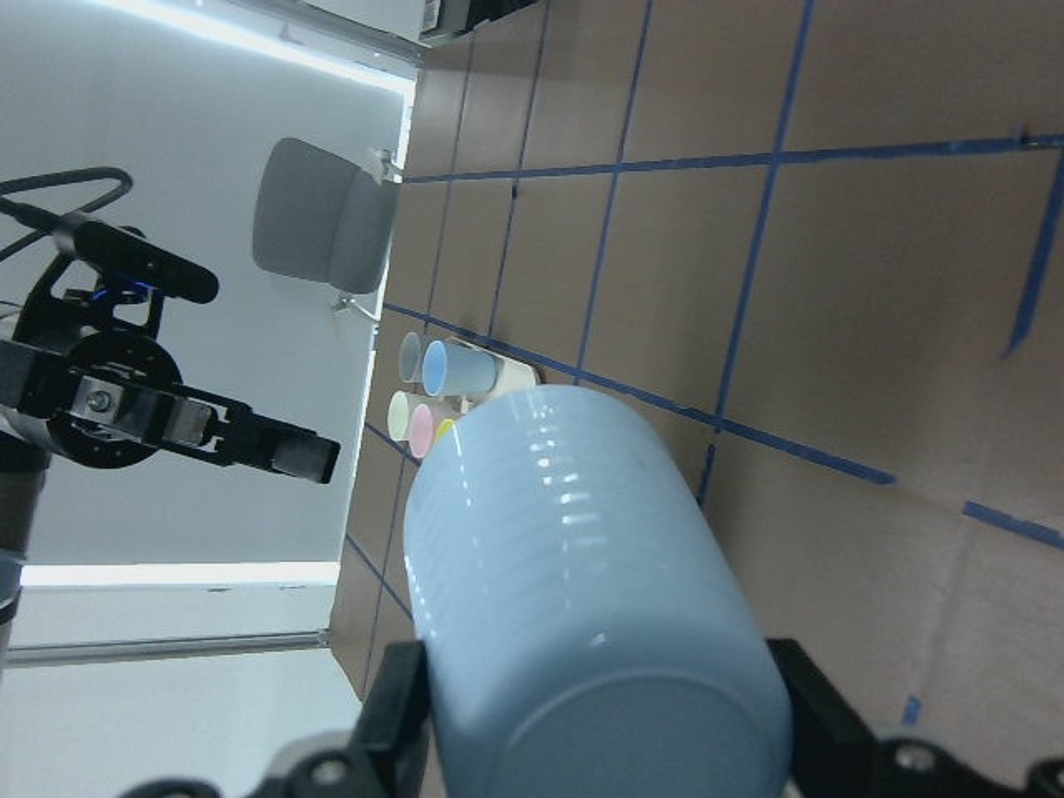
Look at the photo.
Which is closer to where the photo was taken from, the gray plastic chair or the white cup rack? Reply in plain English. The white cup rack, it seems.
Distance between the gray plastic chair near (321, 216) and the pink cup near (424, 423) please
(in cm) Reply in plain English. ~147.9 cm
